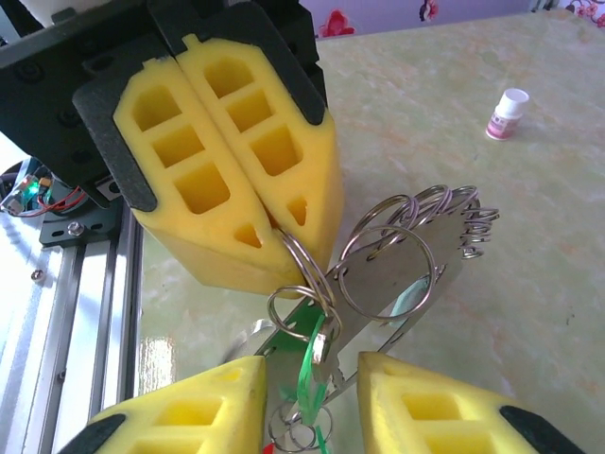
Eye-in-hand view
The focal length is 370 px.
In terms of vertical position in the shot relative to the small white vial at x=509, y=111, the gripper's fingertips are further down.
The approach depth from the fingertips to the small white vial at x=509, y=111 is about 34.0 centimeters.
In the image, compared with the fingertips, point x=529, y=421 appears lower.
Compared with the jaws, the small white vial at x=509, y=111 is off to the right.
